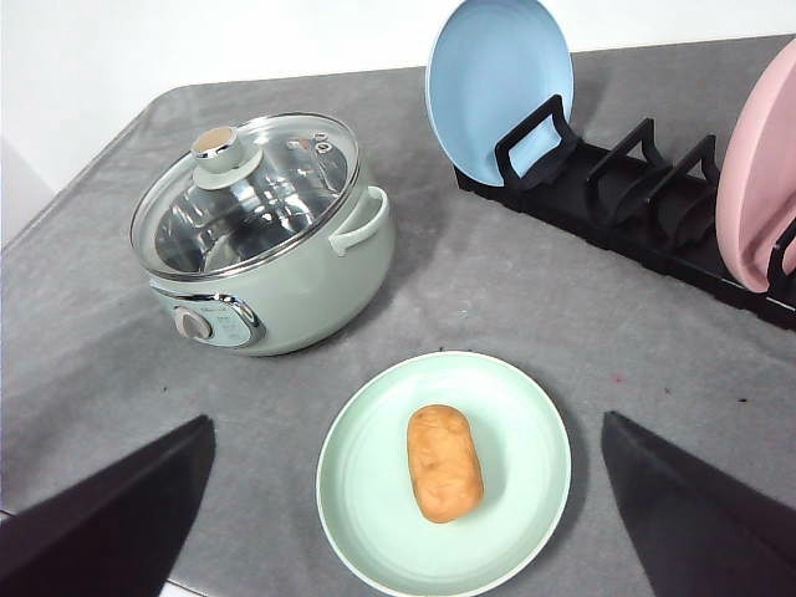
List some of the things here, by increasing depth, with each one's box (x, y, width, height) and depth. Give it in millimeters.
pink plate: [716, 40, 80, 252], 403 mm
brown bread roll: [407, 404, 77, 120], 404 mm
light green plate: [316, 352, 255, 244], 443 mm
black dish rack: [454, 95, 342, 235], 564 mm
blue plate: [425, 0, 148, 187], 616 mm

